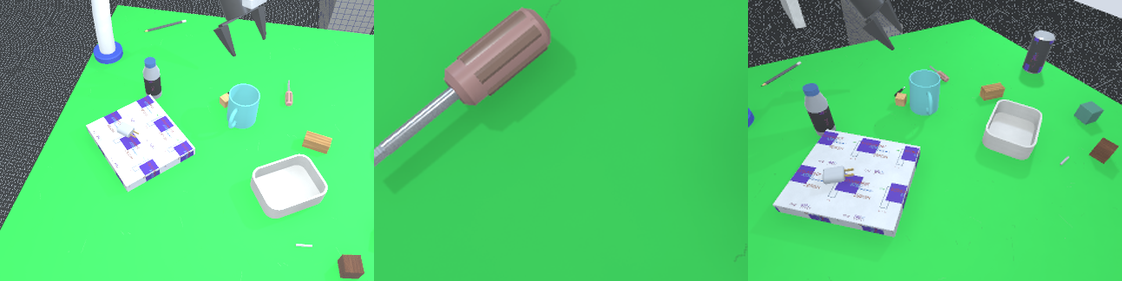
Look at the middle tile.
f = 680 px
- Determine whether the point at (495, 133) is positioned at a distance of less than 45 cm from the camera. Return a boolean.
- true
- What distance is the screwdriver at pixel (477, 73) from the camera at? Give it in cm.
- 28.0 cm
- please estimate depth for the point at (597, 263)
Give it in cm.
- 26.9 cm
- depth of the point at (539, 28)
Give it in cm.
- 28.5 cm
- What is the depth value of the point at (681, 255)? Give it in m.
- 0.267 m
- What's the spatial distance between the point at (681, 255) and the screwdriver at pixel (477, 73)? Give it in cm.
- 10.9 cm
